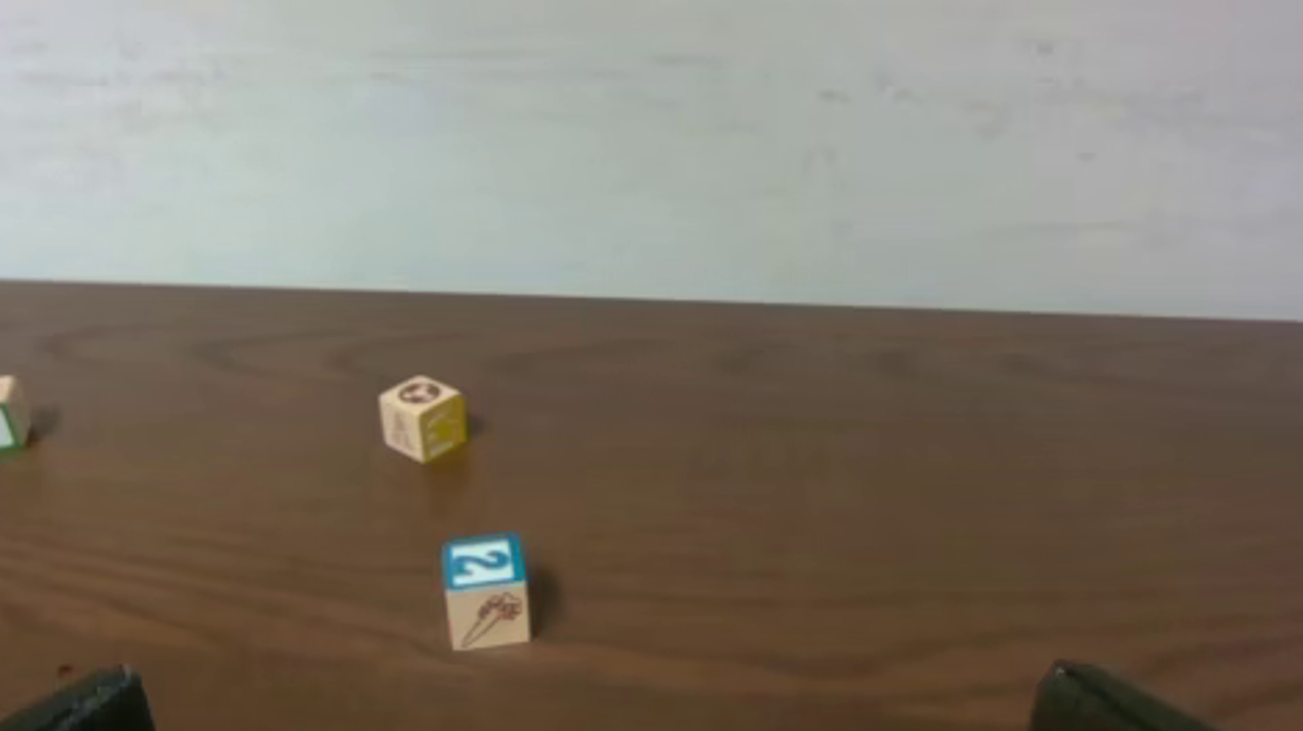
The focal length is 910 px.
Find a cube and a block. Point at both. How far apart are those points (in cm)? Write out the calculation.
Cube: at (423, 407), depth: about 44.2 cm
Block: at (484, 560), depth: about 33.9 cm
Gap in the image plane: about 7.0 cm
Depth gap = 44.2 - 33.9 = 10.3 cm
Straight-line distance = sqrt(gap in the image plane^2 + depth gap^2) = sqrt(7.0^2 + 10.3^2) = 12.5 cm
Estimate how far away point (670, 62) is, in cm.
57.7
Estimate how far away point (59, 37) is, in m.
0.64
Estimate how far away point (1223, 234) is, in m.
0.57
